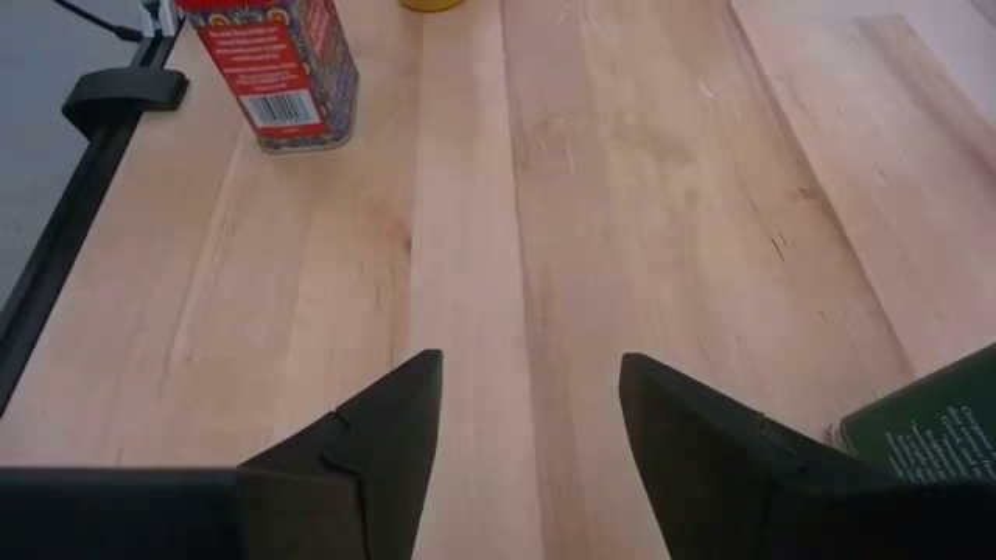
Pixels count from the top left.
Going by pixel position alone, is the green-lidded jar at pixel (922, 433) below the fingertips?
yes
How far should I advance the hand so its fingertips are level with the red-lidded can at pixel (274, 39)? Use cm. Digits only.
12.4
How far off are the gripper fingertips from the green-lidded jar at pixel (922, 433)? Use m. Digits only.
0.104
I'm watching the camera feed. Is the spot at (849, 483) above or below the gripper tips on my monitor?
below
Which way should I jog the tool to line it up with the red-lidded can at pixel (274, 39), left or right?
left
